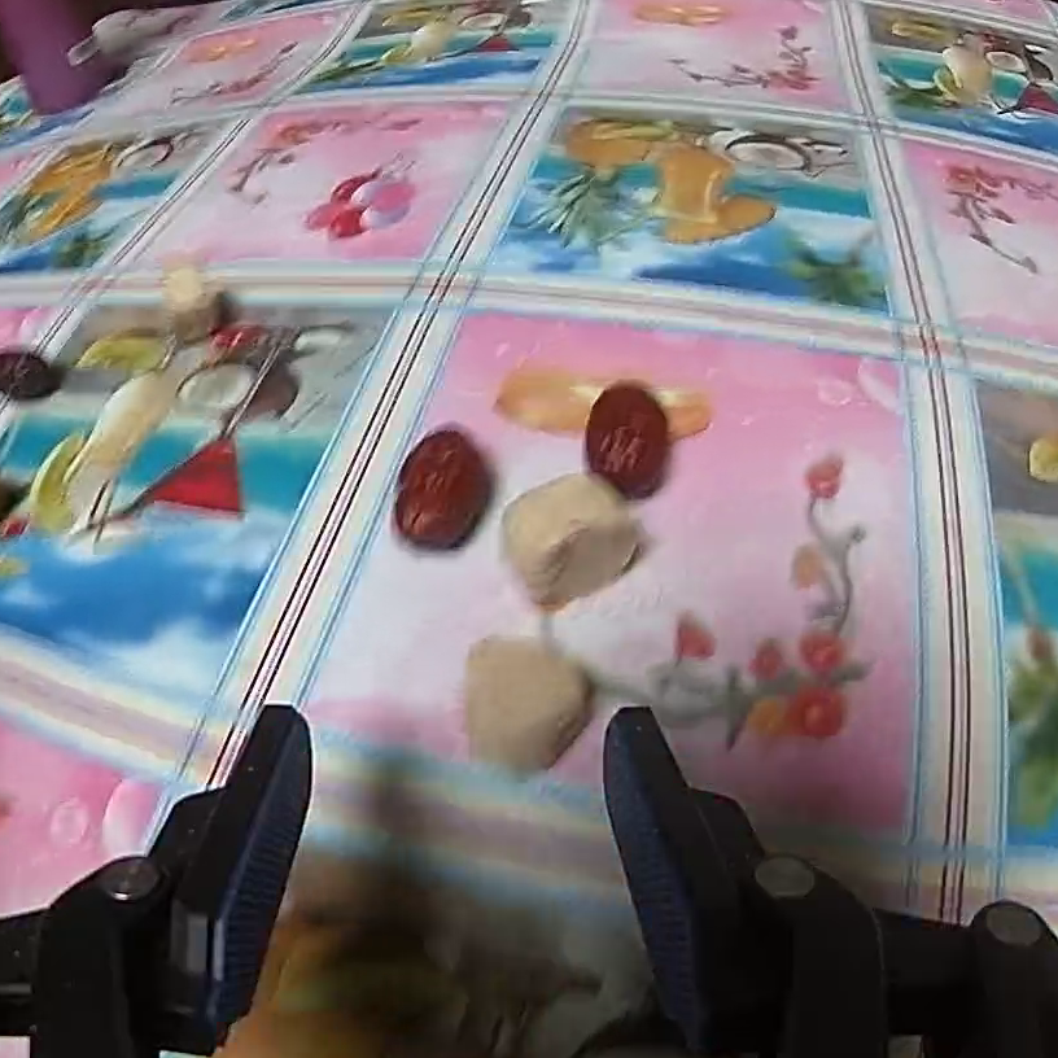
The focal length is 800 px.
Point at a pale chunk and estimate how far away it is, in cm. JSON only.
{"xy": [525, 700], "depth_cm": 14.6}
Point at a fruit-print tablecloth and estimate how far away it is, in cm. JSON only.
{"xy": [726, 71], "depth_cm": 31.3}
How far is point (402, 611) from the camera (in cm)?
17.1
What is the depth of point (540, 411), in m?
0.199
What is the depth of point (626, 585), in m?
0.166
